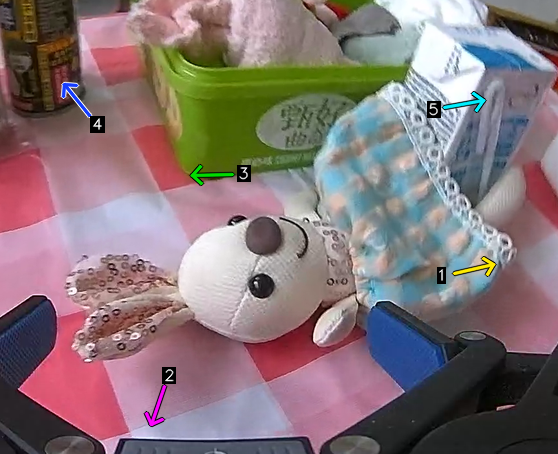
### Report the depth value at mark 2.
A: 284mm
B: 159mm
B

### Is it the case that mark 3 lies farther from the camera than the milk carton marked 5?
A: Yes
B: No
A

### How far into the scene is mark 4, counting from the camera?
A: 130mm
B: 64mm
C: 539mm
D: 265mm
D

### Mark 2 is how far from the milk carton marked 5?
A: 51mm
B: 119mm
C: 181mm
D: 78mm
C

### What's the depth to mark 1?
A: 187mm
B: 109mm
A

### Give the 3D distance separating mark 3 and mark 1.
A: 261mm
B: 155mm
B

